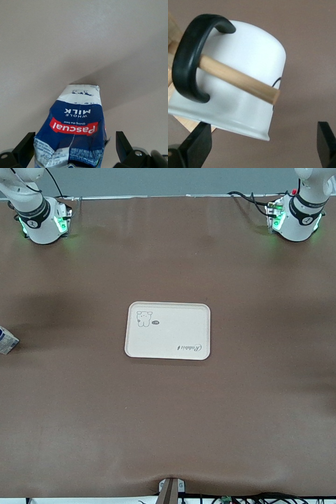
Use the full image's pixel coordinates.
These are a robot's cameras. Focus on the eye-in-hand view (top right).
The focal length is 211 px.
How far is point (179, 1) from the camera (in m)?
0.463
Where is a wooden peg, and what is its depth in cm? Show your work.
Pixel: (237, 77)
Edge pixels: (200, 60), (277, 98)
Span in pixels = sqrt((277 - 200)**2 + (98 - 60)**2) = 86 px
Actual span ~ 5.4 cm
Depth = focal length * actual span / span in pixels = 211 * 5.4 / 86 = 13.2 cm
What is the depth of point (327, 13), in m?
0.537
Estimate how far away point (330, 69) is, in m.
0.506
